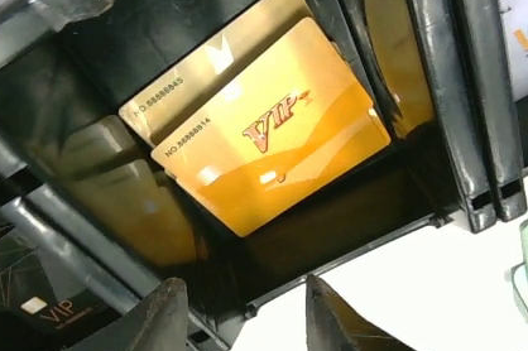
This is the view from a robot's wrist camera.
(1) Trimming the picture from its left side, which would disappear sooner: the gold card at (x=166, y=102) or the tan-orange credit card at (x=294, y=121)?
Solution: The gold card
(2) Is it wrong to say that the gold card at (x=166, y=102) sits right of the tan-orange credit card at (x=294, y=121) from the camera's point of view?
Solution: Yes
